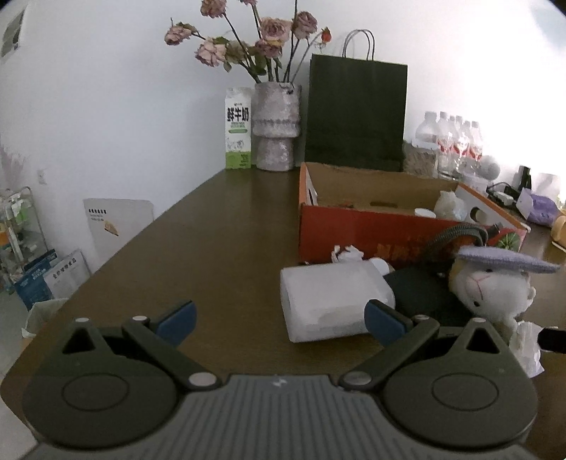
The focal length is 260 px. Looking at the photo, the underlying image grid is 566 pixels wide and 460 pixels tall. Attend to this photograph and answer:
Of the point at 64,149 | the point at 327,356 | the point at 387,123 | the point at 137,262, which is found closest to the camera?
the point at 327,356

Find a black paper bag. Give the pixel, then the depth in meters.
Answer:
(356, 113), 0.598 meters

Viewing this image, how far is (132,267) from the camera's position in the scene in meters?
0.28

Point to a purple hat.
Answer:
(508,259)

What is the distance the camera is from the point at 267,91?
59.5cm

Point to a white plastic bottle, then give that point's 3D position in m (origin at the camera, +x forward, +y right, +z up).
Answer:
[329,304], at (0.192, 0.037, -0.051)

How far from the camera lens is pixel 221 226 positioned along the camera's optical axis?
1.278 ft

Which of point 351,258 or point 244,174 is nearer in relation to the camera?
point 351,258

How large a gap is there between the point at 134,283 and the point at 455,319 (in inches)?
12.56

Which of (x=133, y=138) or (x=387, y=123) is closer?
(x=387, y=123)

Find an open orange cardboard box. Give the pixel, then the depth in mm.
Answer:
(354, 226), 272 mm

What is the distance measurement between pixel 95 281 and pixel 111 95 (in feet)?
2.90

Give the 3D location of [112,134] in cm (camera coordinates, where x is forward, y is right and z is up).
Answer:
(82.2, -65.8, 39.8)

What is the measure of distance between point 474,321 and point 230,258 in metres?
0.27

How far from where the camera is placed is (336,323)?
19.0 centimetres

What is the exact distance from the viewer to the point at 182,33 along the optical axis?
480mm

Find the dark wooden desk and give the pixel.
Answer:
(219,241)

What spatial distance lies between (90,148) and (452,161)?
134.6 centimetres

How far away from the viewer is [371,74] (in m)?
0.55

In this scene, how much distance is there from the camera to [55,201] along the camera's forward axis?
101.4 centimetres

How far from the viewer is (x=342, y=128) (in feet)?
2.04

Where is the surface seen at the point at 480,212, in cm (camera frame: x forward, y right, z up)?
(36.6, 35.2, 4.3)

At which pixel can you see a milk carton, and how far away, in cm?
(239,129), 67.5 cm
